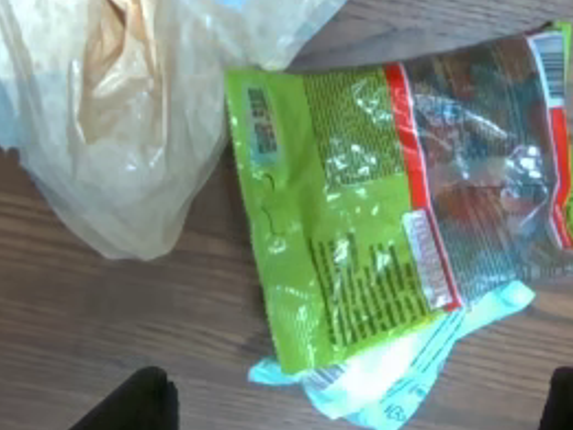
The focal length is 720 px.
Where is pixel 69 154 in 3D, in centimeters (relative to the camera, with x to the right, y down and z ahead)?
(-9.2, -2.6, 31.2)

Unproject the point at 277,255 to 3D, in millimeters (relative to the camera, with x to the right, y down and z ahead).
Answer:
(-3, 18, 334)

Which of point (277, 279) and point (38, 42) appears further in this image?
point (277, 279)

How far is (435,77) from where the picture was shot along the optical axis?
0.339m

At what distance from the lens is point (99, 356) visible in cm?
39.3

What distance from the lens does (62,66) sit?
0.295 m

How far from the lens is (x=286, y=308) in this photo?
1.093ft

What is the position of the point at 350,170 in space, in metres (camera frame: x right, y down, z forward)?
(0.030, -0.021, 0.335)

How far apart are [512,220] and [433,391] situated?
4.37 inches

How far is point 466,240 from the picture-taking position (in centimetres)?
33.3

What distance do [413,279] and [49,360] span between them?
7.84 inches

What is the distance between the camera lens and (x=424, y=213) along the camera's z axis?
0.334 meters

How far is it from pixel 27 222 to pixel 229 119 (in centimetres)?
12.6

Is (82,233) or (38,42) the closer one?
(38,42)

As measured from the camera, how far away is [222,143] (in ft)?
1.133

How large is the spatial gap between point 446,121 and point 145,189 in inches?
5.63

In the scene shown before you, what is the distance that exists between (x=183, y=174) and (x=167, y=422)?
24.9cm

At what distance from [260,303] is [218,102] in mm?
113

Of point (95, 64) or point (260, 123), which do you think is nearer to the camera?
point (95, 64)

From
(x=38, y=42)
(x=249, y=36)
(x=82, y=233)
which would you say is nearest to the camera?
(x=38, y=42)

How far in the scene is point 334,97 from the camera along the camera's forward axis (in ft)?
1.113

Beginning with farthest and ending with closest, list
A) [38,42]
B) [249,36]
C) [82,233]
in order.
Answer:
[82,233] → [249,36] → [38,42]

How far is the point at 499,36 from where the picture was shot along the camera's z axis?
35.5 cm
